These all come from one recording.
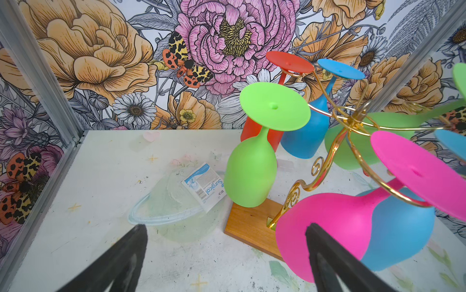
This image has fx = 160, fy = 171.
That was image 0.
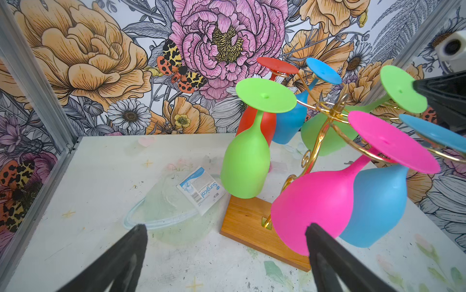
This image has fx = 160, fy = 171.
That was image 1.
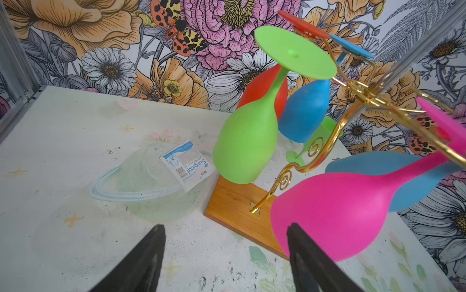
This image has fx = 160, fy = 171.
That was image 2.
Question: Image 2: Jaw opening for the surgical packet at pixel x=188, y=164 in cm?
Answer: Approximately 9.2cm.

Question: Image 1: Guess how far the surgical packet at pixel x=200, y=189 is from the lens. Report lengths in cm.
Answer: I'd say 46.9cm.

